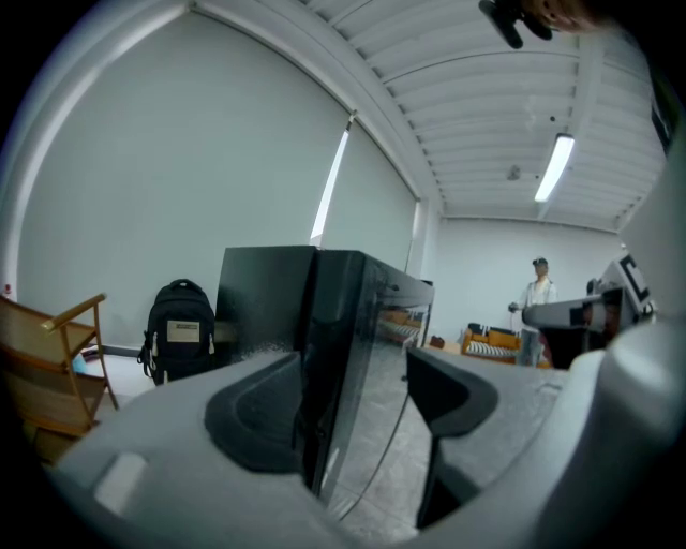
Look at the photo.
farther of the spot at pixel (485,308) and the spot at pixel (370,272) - the spot at pixel (485,308)
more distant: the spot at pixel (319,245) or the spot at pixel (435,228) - the spot at pixel (435,228)
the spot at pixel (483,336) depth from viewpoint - 2.3 m
